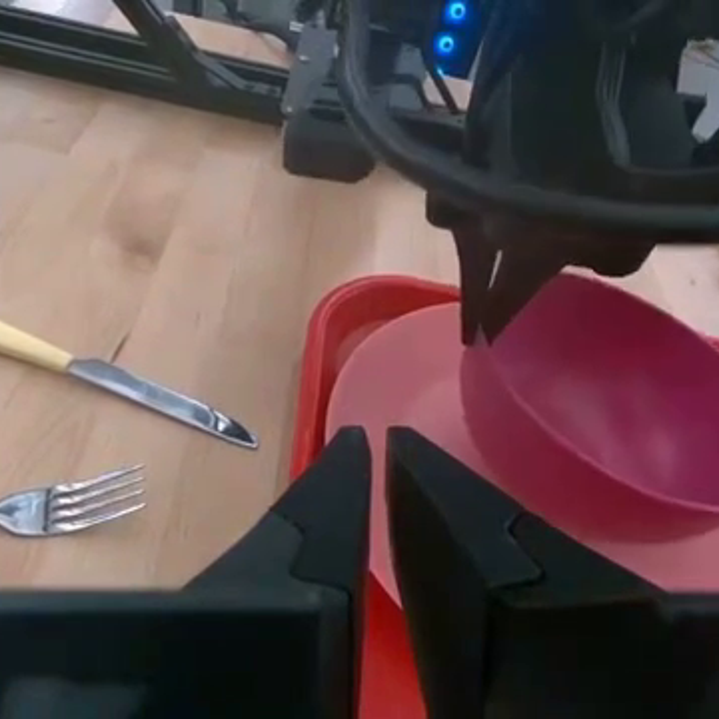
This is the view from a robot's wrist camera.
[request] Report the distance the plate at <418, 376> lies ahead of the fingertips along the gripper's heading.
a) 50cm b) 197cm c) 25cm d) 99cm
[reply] c
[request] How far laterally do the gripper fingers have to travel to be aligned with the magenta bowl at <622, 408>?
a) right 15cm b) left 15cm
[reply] a
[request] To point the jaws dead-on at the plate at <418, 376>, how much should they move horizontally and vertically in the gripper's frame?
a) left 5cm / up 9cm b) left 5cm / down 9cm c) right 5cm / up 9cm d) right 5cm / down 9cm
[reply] d
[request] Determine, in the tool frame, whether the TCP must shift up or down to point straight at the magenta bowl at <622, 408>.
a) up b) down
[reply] b
